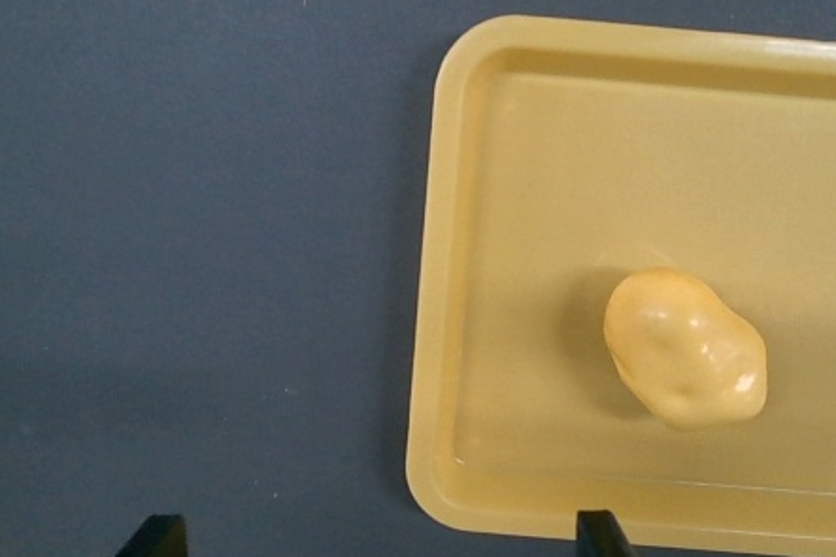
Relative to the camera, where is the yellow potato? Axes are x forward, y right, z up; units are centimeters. (33.9, 12.1, -3.2)
